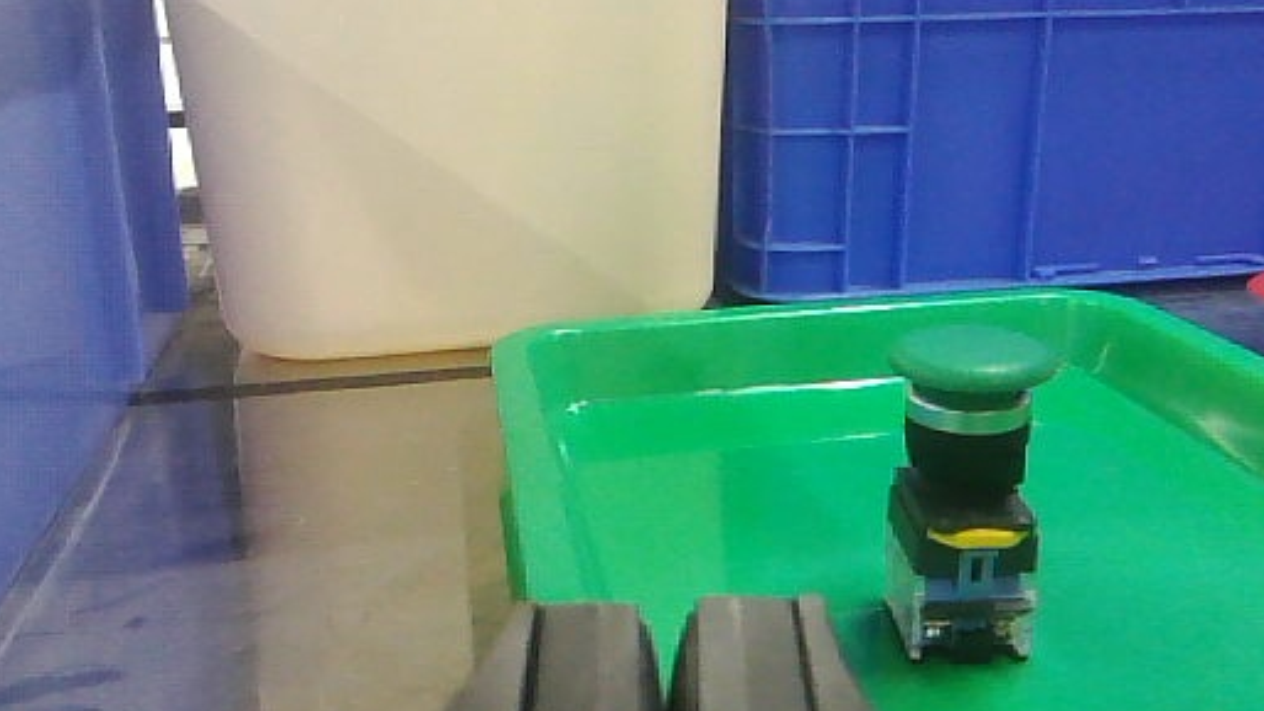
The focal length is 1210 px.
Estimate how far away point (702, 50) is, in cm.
51.8
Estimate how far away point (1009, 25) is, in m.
0.560
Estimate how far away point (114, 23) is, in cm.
45.3
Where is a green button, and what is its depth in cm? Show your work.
Position in the image: (957, 365)
Endpoints: (891, 365), (1061, 365)
Size in pixels = 1061 - 891 = 170 px
Actual size ≈ 3.8 cm
Depth = focal length × actual size / size in pixels = 1210 × 3.8 / 170 = 27.0 cm
